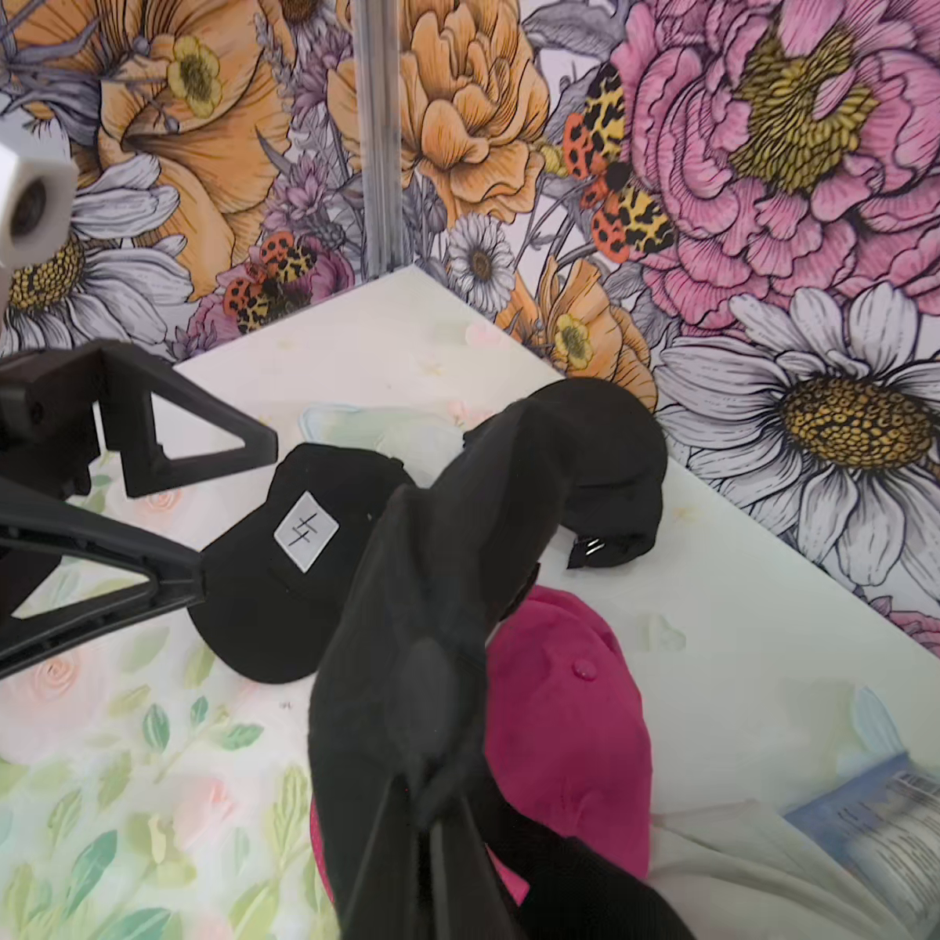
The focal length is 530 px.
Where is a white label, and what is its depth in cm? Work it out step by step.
Pixel: (301, 553)
Opposite edges: (287, 555), (323, 508)
Apparent size = √((323 − 287)² + (555 − 508)²) = 59 px
Physical size ≈ 4.7 cm
Depth = focal length × physical size ÷ apparent size = 530 × 4.7 ÷ 59 = 42.2 cm
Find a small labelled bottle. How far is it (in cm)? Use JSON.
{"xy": [905, 829], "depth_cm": 34.6}
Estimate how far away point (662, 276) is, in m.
0.496
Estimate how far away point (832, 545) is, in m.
0.496
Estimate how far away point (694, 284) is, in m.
0.477
